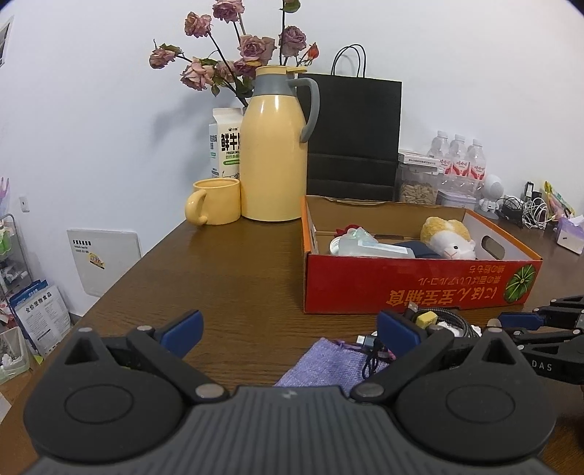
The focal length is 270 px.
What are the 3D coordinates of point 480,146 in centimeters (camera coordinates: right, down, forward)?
(56.5, -28.9, 62.6)

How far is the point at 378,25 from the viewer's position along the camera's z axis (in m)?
0.551

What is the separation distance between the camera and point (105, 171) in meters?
0.787

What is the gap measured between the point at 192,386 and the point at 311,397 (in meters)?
0.031

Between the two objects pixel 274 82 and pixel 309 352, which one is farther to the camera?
pixel 274 82

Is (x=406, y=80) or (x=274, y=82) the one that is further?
(x=406, y=80)

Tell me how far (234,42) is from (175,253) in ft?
2.041

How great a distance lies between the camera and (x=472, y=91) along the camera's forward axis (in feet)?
1.934

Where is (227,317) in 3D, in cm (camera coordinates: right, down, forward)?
(-6.5, 7.7, 27.3)

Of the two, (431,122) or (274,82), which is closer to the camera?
(274,82)

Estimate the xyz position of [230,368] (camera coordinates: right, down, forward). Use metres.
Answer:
(-0.051, 0.105, 0.209)

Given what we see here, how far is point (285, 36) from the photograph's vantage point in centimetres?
44.7

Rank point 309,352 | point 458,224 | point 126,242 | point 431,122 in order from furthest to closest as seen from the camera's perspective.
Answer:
point 126,242
point 431,122
point 458,224
point 309,352

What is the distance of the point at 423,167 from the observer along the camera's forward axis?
57.0 cm

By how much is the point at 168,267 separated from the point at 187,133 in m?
0.530

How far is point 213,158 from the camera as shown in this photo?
1.951 ft

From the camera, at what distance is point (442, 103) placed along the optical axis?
0.623m

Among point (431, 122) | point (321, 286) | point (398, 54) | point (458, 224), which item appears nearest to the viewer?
point (321, 286)

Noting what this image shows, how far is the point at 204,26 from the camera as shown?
43.9 centimetres

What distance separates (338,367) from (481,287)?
20.1 centimetres

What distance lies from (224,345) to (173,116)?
0.732 m

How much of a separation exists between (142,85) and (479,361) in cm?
96.7

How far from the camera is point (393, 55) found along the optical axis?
58.6 cm
